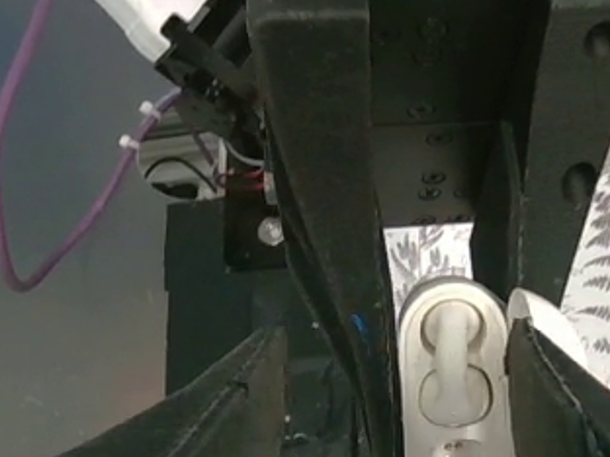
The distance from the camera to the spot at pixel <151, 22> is 406 mm.
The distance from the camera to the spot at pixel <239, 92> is 422 mm.
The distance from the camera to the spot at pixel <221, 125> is 455 mm.
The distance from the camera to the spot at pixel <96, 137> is 591 mm.
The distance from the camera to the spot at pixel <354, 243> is 163 mm.
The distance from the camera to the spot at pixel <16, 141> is 609 mm.
